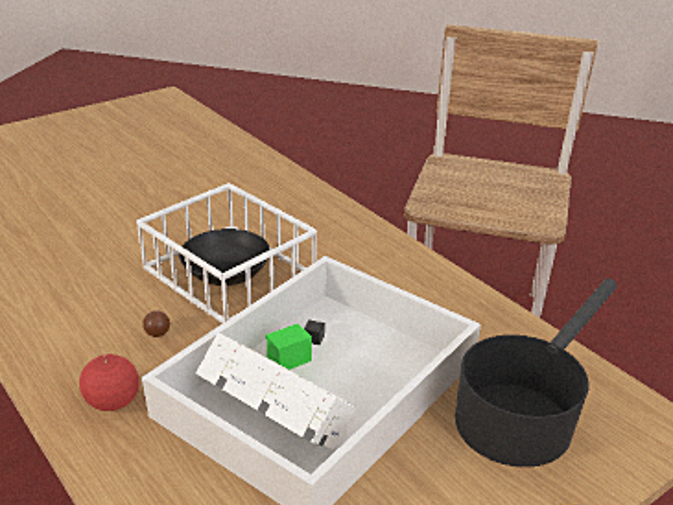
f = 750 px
Input: Does the box at 275,391 appear deeper in the image than the bowl at 225,253? Answer yes or no.
Output: no
Input: Please tell me the depth of the block at 290,347 as seen from the camera. Give it in inches.
Output: 44.1
Input: Give me the depth of the point at 283,247. Give it in inches.
Output: 49.4
Input: Pick the farther one: the point at 308,327 or the point at 257,364.
Output: point at 308,327
Input: Is the separation between the point at 358,378 and the camera under 63 inches? Answer yes or no.
Output: yes
Input: Checking: how far is the point at 266,439 from my camera right now in inches?
Output: 40.1
